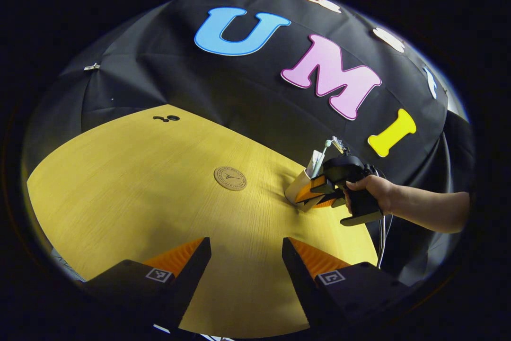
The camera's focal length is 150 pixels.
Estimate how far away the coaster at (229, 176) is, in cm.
39.4
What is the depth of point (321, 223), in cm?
40.4
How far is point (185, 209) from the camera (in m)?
0.26
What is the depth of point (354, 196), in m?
0.24
